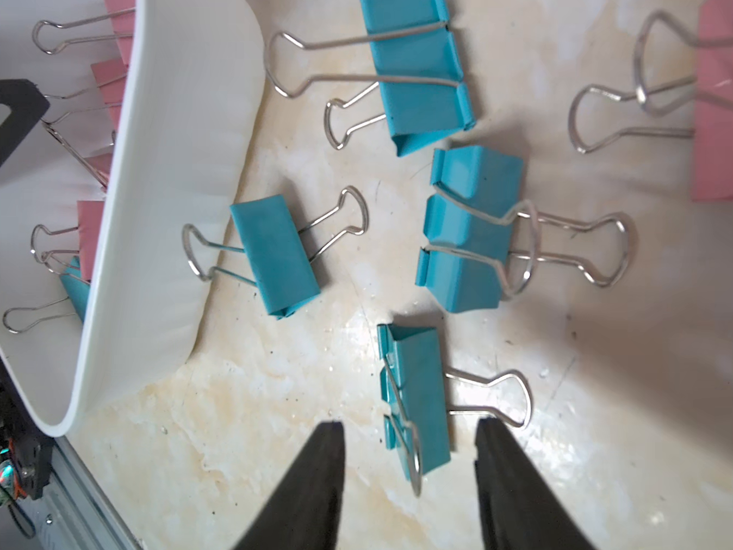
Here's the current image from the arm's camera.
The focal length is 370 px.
Input: Fingertips to the loose teal clip near (416, 395): how far in centimeters? Number only.
Output: 4.4
